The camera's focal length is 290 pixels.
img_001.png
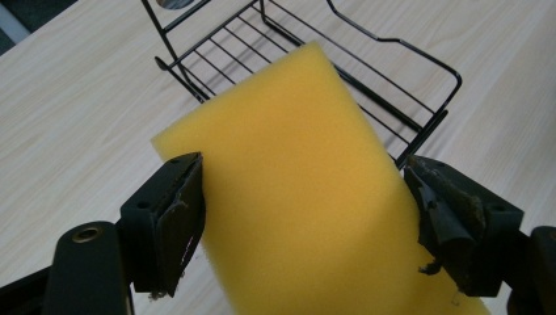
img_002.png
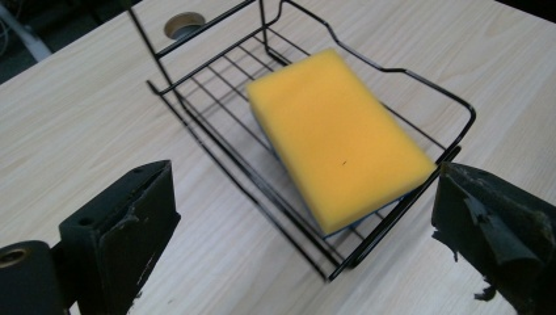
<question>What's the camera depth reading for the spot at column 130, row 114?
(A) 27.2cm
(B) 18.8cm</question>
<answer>A</answer>
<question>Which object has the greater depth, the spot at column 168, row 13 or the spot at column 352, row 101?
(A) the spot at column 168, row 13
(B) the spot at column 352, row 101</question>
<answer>A</answer>
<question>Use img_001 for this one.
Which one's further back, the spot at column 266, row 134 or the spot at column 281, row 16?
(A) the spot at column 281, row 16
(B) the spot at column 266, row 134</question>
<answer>A</answer>
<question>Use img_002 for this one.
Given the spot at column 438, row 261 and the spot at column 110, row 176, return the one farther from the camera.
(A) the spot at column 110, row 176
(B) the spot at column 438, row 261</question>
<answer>A</answer>
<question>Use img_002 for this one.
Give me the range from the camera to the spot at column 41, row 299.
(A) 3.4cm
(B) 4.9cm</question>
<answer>B</answer>
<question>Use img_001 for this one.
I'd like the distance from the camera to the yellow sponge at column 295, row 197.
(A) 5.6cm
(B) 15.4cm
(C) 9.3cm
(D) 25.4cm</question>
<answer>C</answer>
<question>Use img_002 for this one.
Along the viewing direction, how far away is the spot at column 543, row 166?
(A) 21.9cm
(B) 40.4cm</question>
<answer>A</answer>
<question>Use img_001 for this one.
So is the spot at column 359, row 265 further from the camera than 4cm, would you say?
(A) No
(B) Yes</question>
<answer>B</answer>
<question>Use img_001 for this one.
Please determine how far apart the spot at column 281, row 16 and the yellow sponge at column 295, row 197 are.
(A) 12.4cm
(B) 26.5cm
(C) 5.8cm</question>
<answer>B</answer>
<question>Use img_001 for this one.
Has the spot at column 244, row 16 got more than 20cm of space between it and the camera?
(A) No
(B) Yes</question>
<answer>B</answer>
